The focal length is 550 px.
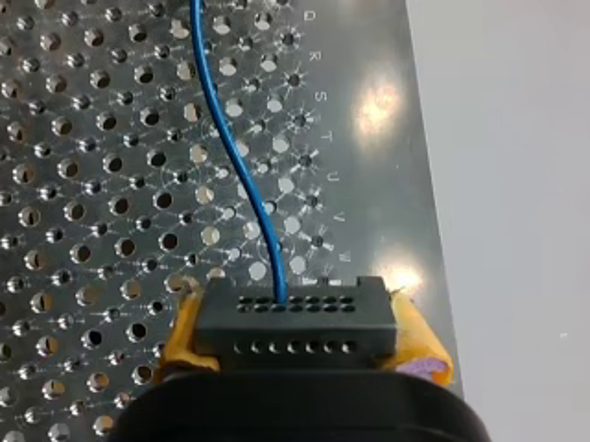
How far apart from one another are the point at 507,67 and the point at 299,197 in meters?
0.128

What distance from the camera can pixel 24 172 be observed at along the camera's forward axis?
0.257 m

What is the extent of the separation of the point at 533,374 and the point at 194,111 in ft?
0.701

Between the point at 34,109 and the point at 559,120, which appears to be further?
the point at 559,120

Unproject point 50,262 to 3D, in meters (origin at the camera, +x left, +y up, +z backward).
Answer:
(0.112, -0.019, -0.254)

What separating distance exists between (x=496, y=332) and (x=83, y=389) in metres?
0.201

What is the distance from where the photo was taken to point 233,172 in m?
0.266

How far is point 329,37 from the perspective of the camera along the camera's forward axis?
276 millimetres

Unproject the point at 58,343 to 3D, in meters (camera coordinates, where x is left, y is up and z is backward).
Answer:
(0.108, -0.056, -0.252)

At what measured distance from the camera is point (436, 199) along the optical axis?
0.280 meters

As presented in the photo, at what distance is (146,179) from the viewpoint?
26.1 cm

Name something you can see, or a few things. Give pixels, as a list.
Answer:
- black connector (295, 323)
- blue cable (249, 194)

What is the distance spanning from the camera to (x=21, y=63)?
0.258 meters

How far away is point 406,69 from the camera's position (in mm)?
280

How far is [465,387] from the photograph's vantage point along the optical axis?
10.84 inches

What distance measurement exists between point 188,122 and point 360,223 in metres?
0.096
